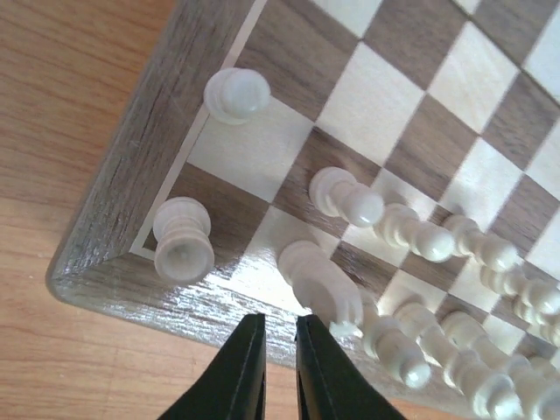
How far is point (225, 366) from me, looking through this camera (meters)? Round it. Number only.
0.06
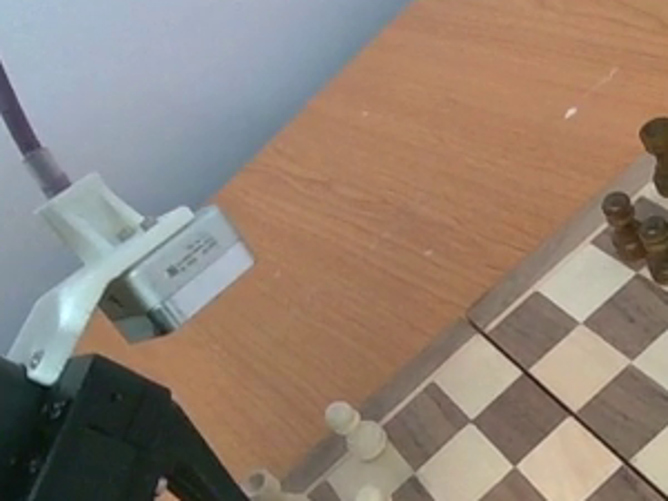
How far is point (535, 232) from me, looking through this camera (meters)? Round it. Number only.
0.42
